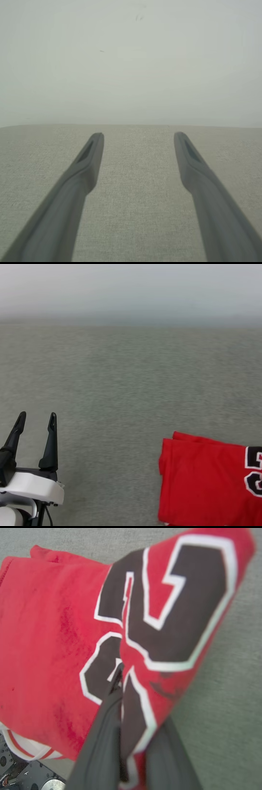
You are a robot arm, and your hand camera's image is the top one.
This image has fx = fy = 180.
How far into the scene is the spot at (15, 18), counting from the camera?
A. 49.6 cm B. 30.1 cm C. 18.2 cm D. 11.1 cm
A
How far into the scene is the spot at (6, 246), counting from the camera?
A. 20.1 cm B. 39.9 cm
A
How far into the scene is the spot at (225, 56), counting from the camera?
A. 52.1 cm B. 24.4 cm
A
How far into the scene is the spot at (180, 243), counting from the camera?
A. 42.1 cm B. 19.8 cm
B
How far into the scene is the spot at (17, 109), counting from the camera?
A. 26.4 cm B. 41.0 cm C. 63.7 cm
C
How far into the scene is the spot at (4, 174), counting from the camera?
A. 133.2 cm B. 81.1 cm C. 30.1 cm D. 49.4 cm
C
